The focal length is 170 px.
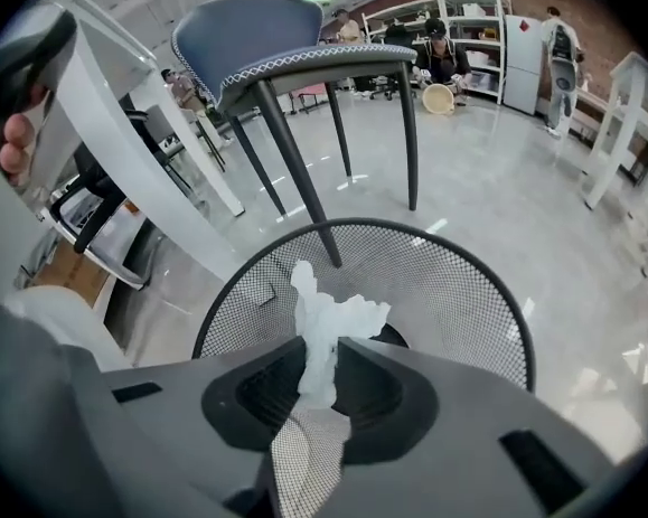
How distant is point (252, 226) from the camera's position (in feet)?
2.21

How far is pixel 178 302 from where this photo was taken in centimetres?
56.4

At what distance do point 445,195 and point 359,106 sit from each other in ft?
6.13

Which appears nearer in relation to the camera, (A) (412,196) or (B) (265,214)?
(A) (412,196)

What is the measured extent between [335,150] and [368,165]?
0.31 m

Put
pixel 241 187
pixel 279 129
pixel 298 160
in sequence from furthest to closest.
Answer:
1. pixel 241 187
2. pixel 298 160
3. pixel 279 129

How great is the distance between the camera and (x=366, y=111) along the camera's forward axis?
1370mm

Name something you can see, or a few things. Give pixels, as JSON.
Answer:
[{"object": "mesh bin", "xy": [452, 275]}]

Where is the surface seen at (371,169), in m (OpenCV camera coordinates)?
(0.213, -0.400, 0.693)

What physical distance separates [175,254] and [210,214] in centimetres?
31.7

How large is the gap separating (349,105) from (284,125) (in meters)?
2.34

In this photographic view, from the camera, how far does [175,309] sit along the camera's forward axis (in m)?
0.55

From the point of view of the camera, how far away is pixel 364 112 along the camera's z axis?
4.452 feet

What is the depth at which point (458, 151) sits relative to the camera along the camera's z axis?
2.174 feet

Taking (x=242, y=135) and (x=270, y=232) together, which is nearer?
(x=242, y=135)

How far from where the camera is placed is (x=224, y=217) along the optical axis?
0.79m

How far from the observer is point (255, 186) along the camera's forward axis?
2.945ft

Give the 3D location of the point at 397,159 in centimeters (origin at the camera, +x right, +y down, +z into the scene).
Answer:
(35.3, -46.9, 70.0)
